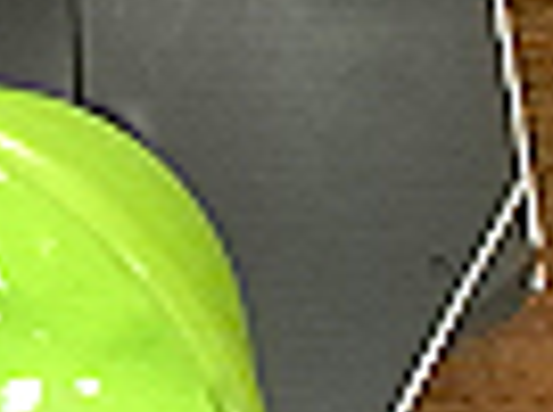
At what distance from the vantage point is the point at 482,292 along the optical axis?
413 millimetres

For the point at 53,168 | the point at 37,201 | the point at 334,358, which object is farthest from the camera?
the point at 334,358

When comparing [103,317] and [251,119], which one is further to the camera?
[251,119]

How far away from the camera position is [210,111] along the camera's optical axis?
1.377 feet

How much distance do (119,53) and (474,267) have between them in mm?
222

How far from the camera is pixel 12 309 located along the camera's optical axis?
0.536 ft

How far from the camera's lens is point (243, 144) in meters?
0.418

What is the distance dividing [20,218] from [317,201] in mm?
270

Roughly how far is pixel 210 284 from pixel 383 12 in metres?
0.328

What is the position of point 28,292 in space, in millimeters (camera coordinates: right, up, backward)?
(-55, -20, -163)

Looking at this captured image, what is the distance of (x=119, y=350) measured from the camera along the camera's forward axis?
6.36 inches

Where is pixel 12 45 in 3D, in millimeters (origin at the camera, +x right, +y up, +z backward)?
(-173, 106, -467)

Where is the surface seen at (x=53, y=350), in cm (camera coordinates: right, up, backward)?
(-5.0, -3.3, -16.5)

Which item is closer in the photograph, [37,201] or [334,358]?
[37,201]

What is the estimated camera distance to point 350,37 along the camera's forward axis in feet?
1.363

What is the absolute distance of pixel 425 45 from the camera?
0.412 metres

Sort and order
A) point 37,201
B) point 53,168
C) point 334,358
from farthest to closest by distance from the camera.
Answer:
point 334,358 → point 37,201 → point 53,168

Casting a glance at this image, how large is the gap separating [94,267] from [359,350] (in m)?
0.263

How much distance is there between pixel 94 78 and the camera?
16.73 inches

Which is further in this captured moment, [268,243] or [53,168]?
[268,243]

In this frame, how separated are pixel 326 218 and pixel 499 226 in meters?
0.084

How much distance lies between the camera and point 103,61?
425 mm

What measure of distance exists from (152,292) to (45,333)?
73 mm
